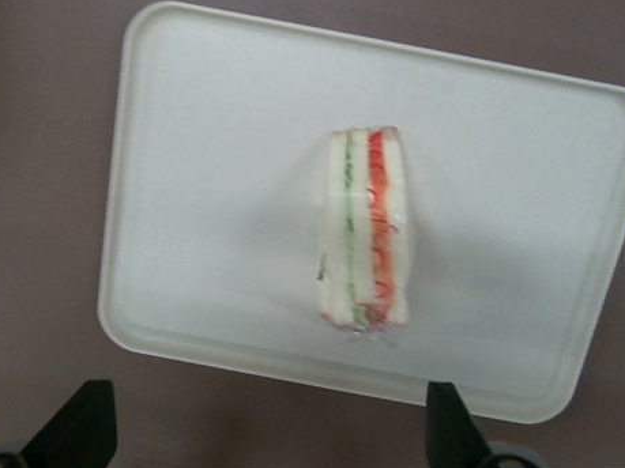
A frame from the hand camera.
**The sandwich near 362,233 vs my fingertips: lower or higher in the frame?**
higher

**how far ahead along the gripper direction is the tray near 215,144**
9.5 inches

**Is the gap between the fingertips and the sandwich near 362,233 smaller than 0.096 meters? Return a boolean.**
false

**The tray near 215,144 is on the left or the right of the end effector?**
left

